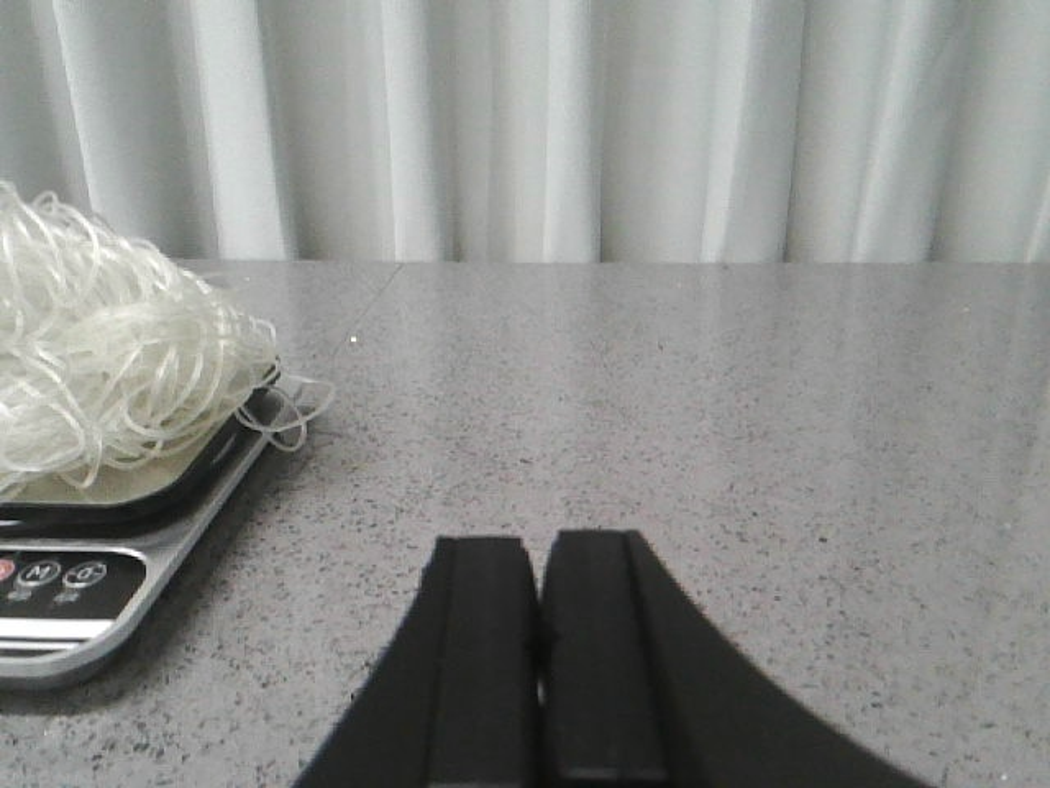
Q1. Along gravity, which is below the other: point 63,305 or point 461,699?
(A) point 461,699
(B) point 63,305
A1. B

